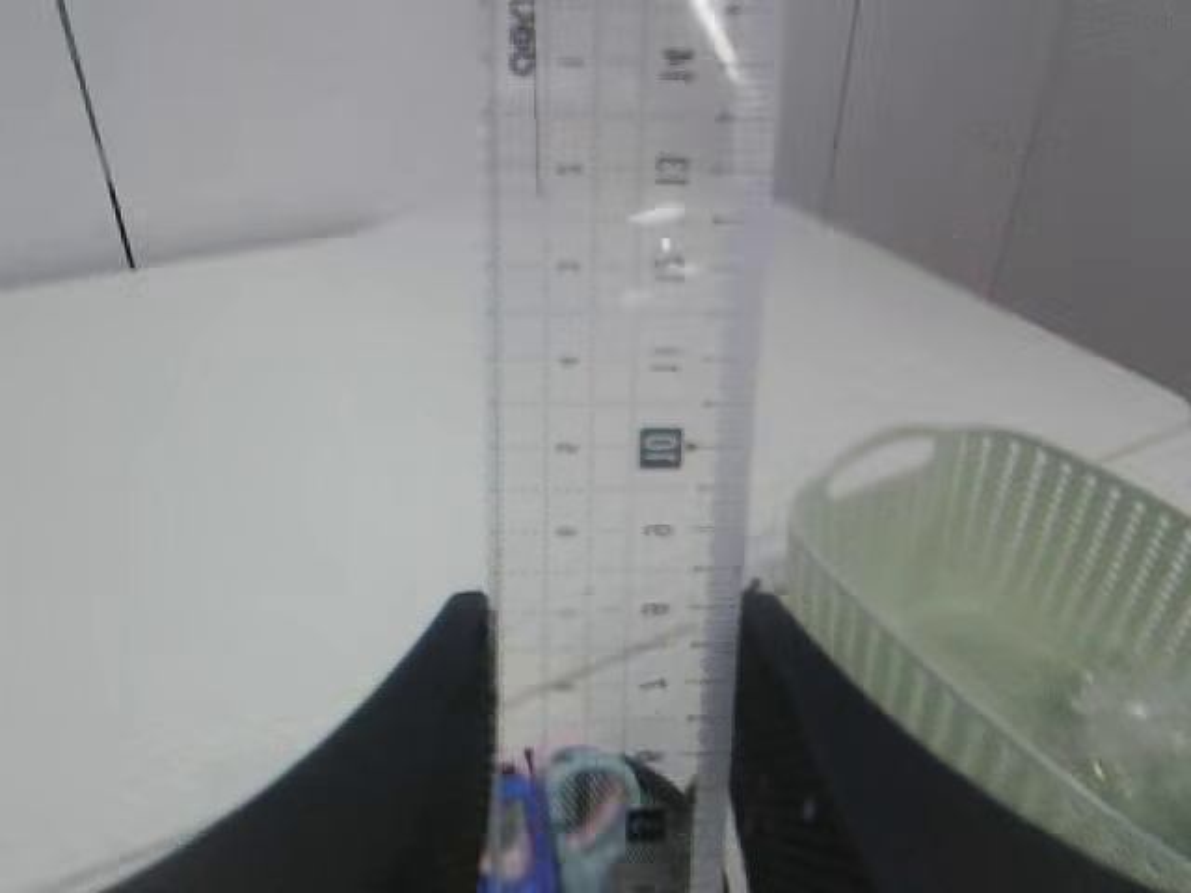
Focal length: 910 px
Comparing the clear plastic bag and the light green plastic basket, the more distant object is the light green plastic basket.
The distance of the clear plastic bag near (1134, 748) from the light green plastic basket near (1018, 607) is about 3.1 in.
